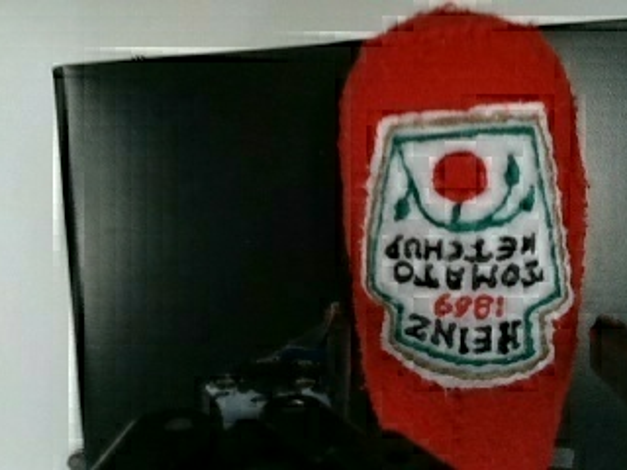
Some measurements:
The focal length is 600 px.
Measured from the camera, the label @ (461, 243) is 16 cm away.
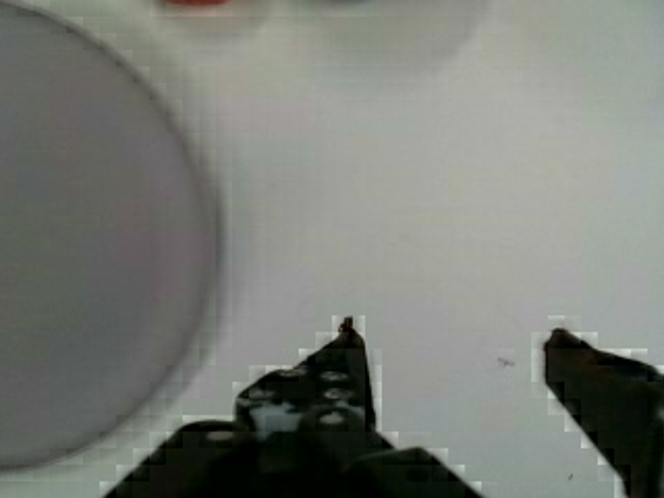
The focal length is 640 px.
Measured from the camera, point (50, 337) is 30 cm away.
